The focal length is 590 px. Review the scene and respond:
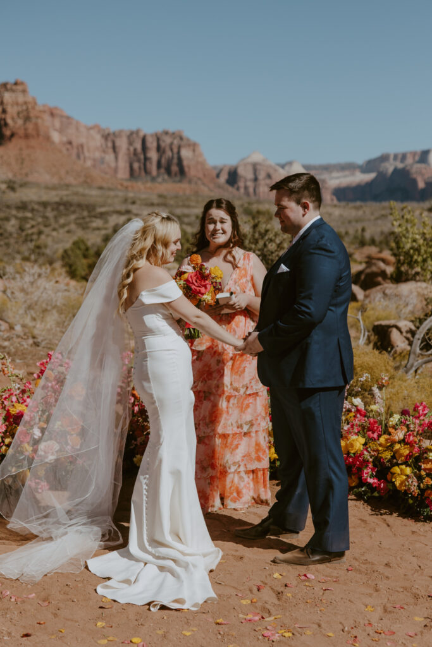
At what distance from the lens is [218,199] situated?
15.3 ft

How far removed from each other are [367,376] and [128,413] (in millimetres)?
2821

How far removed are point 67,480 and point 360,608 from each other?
201cm

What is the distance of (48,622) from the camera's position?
3.05 metres

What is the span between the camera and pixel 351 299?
564 inches

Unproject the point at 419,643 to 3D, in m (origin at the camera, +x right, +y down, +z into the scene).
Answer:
(1.00, 1.58, 2.90)

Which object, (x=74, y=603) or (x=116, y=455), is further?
(x=116, y=455)

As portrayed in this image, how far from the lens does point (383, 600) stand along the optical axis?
3354 mm

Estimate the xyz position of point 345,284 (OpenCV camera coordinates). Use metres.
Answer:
(0.78, -0.24, 3.54)

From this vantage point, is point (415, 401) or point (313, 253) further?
point (415, 401)

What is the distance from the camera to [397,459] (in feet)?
15.9

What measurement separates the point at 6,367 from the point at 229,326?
102 inches

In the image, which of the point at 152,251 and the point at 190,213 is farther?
the point at 190,213

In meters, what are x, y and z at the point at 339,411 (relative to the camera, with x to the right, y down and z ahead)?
(0.78, 0.55, 3.70)

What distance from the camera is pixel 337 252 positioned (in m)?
3.48

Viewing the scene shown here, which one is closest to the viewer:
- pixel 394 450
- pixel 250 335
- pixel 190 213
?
pixel 250 335

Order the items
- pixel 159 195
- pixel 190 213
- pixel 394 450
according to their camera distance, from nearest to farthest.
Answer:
1. pixel 394 450
2. pixel 190 213
3. pixel 159 195

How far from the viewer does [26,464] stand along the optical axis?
12.8 feet

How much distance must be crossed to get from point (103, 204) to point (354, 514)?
46487mm

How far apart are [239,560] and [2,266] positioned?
42.3 ft

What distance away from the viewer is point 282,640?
2939 mm

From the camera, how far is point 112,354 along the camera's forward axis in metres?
4.01

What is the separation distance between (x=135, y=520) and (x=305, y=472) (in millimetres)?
1110
